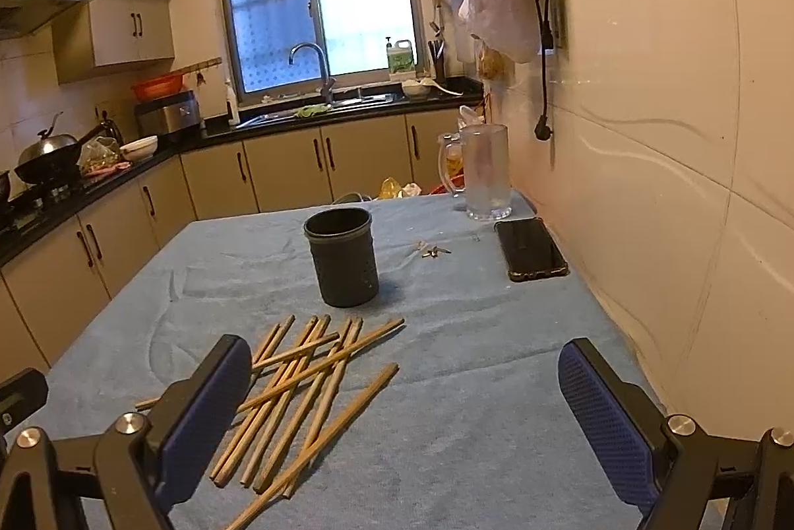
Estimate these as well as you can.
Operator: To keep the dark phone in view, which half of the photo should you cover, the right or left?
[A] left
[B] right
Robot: A
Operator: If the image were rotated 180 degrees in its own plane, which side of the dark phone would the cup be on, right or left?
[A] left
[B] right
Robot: B
